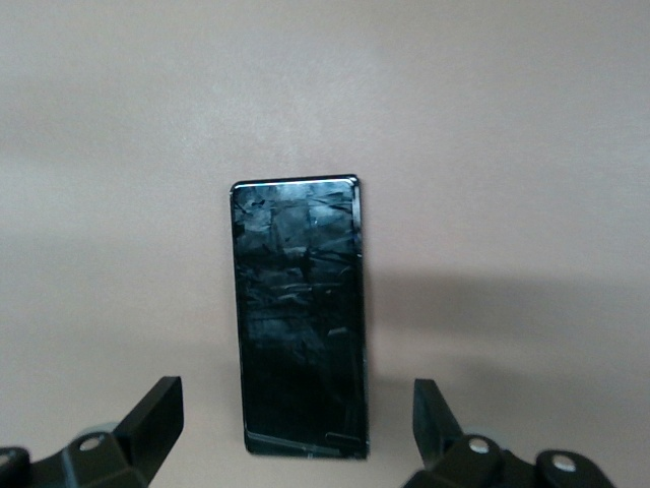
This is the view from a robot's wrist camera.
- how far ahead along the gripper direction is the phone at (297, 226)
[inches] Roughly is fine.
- 2 in
